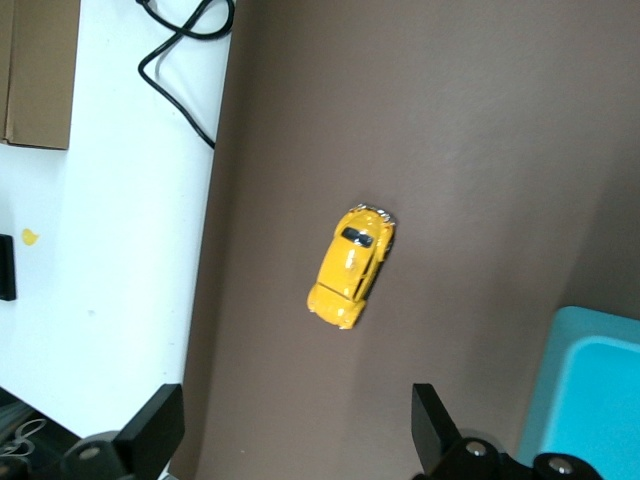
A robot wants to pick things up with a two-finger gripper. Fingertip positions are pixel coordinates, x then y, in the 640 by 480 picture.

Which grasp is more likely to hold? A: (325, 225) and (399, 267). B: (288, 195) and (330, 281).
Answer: A

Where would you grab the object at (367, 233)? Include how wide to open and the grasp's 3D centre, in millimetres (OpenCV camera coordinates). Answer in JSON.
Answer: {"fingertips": [[322, 249], [386, 281]], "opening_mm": 63, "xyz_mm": [27, 18, 340]}

